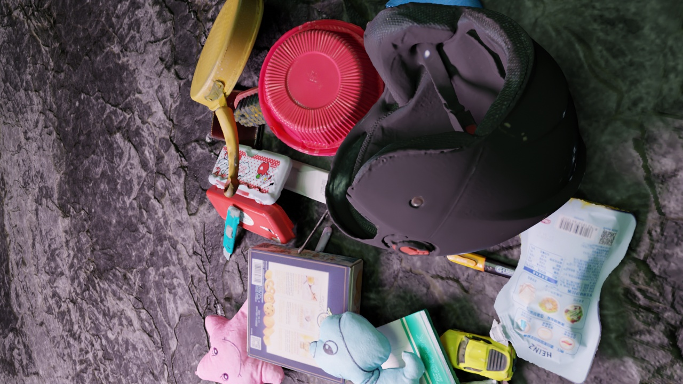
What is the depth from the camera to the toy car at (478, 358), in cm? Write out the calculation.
Edges: (440, 339), (514, 361)
Physical size across the line of sight ≈ 9.4 cm
Size in the image = √((514 - 440)² + (361 - 339)²) = 77 px
Focal length ≈ 490 px
Distance from the camera = focal length · physical size / size in the image = 490 · 9.4 / 77 = 59.8 cm
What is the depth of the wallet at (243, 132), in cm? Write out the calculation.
Edges: (243, 90), (243, 144)
Physical size across the line of sight ≈ 9.7 cm
Size in the image = 144 - 90 = 54 px
Distance from the camera = focal length · physical size / size in the image = 490 · 9.7 / 54 = 88.0 cm
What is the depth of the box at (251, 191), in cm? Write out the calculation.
Edges: (250, 146), (250, 231)
Physical size across the line of sight ≈ 14.0 cm
Size in the image = 231 - 146 = 85 px
Distance from the camera = focal length · physical size / size in the image = 490 · 14.0 / 85 = 80.7 cm
